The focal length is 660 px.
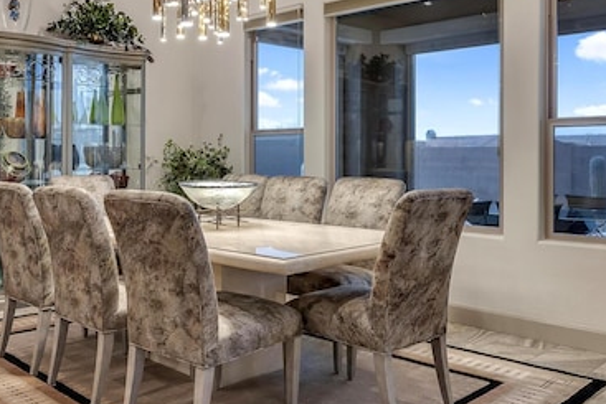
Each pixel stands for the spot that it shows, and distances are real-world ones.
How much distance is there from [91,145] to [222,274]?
7.70 feet

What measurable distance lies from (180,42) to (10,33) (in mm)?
1847

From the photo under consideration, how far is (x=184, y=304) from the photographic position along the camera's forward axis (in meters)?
2.28

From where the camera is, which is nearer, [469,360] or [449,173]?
[469,360]

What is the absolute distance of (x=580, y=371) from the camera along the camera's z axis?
3462 mm

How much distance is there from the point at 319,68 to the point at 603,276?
7.93ft

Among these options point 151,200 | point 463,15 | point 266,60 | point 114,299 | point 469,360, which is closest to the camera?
point 151,200

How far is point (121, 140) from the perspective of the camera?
17.0 feet

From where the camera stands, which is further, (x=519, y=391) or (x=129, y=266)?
(x=519, y=391)

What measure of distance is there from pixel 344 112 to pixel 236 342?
2950mm

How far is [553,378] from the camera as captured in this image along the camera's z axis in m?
3.35

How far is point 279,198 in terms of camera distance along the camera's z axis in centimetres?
400

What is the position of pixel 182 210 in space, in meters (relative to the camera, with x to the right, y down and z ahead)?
(-0.40, 0.03, 2.14)

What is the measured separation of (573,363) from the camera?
3.59m

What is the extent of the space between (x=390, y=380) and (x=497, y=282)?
1883mm

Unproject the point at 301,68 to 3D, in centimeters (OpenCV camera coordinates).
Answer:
(-2, -108, 526)

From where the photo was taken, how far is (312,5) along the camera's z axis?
498 cm

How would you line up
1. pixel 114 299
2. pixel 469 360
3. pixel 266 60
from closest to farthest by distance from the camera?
pixel 114 299 → pixel 469 360 → pixel 266 60

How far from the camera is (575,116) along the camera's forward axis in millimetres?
3902

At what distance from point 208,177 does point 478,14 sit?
249 cm

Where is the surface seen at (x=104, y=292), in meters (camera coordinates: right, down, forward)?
(-0.82, 0.37, 2.68)

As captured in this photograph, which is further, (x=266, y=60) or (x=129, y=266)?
(x=266, y=60)

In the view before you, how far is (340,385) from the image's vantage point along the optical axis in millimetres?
3146
